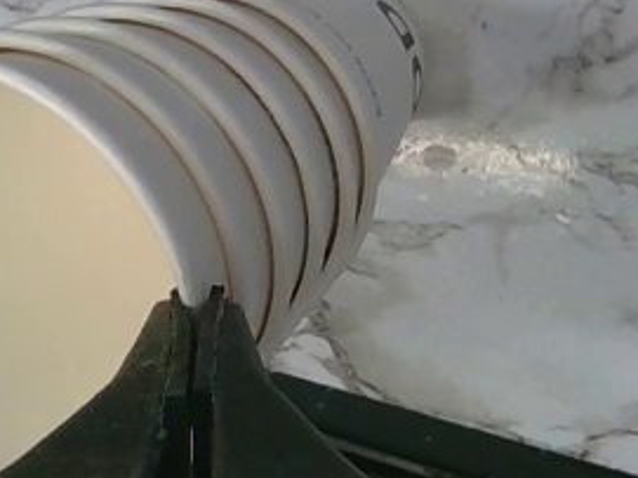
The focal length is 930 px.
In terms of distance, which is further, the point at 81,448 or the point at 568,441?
the point at 568,441

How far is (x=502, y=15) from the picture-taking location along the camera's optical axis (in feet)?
1.044

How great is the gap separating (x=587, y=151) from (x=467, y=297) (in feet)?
0.239

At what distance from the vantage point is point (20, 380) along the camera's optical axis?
0.186 m

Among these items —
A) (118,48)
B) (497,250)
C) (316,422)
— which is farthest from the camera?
(316,422)

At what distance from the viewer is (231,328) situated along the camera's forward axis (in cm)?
12.6

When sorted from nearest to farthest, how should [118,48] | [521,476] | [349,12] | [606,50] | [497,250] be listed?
[118,48]
[349,12]
[606,50]
[497,250]
[521,476]

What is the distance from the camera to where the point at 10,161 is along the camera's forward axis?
0.192 m

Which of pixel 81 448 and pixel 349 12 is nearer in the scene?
pixel 81 448

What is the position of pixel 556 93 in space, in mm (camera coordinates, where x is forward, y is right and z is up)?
(319, 80, 50)

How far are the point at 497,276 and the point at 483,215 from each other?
2.4 cm

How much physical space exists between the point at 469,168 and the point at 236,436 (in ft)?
0.868

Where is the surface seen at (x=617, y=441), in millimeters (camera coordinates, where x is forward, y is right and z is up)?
(350, 108, -73)

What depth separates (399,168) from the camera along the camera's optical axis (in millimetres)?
354

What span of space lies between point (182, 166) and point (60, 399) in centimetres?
6.9

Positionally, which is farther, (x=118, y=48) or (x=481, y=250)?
(x=481, y=250)

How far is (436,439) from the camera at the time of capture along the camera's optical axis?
15.19 inches

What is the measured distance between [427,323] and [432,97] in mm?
90

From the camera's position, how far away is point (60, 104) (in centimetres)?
13.3

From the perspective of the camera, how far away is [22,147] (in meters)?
0.192

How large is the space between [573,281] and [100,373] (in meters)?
0.201

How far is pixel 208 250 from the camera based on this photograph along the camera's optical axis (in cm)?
14.0

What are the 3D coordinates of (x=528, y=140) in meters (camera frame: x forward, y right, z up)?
(0.329, 0.073, 0.035)
